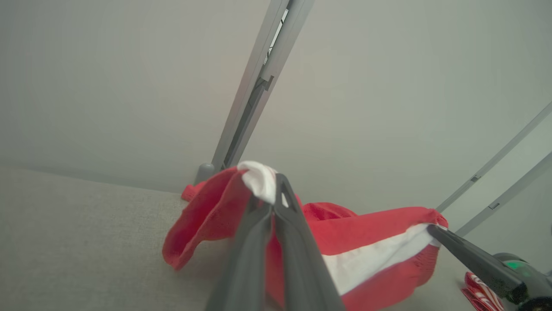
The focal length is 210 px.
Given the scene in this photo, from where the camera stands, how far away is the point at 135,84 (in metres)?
0.38

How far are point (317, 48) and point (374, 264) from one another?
15.59 inches

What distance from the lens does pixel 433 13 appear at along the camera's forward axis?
0.43 metres

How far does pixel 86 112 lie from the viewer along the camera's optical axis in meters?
0.39

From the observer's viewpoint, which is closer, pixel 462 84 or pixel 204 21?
pixel 204 21

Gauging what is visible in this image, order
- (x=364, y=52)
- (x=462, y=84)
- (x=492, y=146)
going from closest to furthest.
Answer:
1. (x=364, y=52)
2. (x=462, y=84)
3. (x=492, y=146)

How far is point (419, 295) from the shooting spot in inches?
11.78

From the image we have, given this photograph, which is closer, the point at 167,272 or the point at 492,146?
the point at 167,272

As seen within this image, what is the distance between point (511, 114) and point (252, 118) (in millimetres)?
876

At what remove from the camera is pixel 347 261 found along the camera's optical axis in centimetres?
16.6

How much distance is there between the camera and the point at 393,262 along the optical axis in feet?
0.65

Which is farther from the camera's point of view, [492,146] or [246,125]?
[492,146]

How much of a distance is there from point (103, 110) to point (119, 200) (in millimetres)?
257

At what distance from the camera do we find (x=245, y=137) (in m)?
0.52

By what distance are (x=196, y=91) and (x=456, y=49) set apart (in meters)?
0.62

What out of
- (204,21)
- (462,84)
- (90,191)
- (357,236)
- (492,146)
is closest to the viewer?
(357,236)

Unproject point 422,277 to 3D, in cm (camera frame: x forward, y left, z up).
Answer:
(21.7, -15.7, -13.5)

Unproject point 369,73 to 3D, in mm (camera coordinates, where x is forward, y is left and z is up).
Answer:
(488, -221, 173)

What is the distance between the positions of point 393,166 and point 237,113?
0.54 meters

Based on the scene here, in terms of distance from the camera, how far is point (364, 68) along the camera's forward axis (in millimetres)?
478

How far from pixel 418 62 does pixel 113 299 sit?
661 mm

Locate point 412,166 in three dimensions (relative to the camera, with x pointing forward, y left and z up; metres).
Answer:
(0.716, -0.469, -0.060)

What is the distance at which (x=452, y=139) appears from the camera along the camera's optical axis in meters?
0.68
